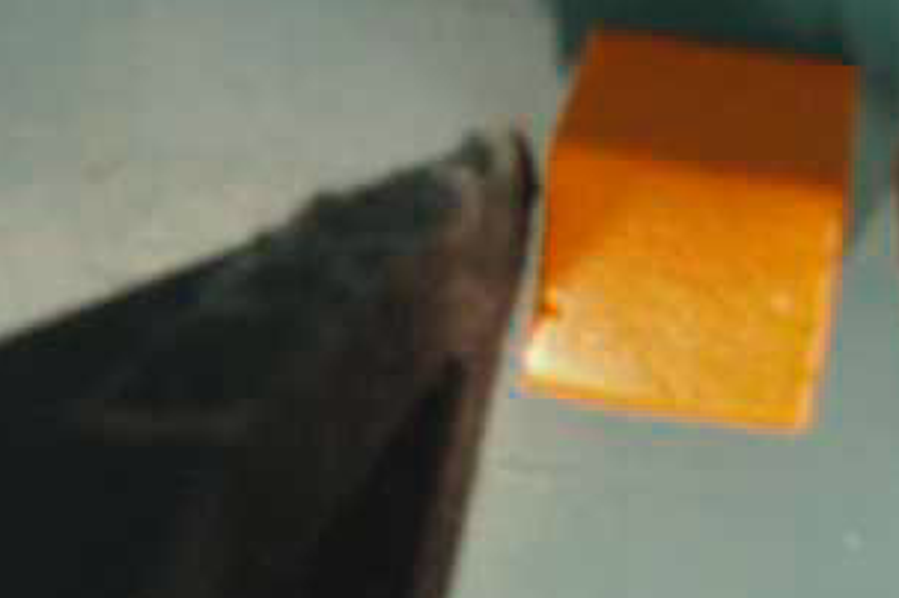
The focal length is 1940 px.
Q: Would a 10mm slot accommodate the small orange block widthwise? Reply YES or NO.
A: NO
Q: I'd like the distance from the camera to the small orange block. Reply in plain English.
A: The camera sees the small orange block at a depth of 152mm.
